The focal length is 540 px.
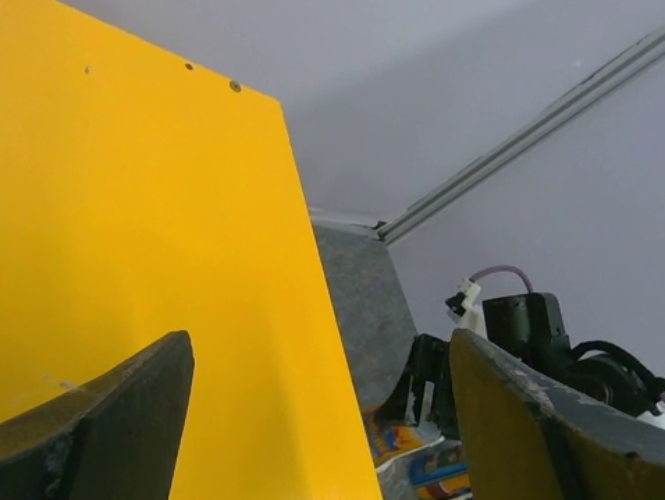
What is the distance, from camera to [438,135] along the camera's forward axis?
0.849m

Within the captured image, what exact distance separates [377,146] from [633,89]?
1.284 ft

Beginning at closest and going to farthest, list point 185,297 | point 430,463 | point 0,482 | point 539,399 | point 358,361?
point 0,482, point 539,399, point 185,297, point 430,463, point 358,361

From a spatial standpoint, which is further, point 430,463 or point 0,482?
point 430,463

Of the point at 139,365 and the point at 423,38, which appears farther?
the point at 423,38

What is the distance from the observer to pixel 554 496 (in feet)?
0.252

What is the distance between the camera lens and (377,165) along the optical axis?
86.9cm

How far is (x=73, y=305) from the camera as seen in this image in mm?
194

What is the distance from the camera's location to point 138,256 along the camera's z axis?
0.224 m

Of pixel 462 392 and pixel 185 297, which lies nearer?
pixel 462 392

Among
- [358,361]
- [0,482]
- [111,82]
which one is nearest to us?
[0,482]

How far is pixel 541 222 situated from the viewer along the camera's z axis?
2.934 ft

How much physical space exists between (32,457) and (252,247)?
20.8 centimetres

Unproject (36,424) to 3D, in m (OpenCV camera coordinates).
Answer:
(-0.047, 0.028, 0.084)

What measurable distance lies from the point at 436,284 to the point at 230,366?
830 mm

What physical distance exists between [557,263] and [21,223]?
0.826 m

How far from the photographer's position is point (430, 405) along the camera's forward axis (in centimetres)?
59.4

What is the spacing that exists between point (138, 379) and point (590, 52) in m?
0.841

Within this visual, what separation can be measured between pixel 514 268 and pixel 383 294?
8.96 inches

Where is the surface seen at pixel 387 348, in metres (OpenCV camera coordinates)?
(0.091, 0.164, 0.895)

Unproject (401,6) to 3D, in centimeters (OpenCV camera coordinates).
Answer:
(7.3, -25.9, 58.6)

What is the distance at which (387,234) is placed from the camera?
42.77 inches

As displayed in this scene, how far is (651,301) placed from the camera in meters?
0.775
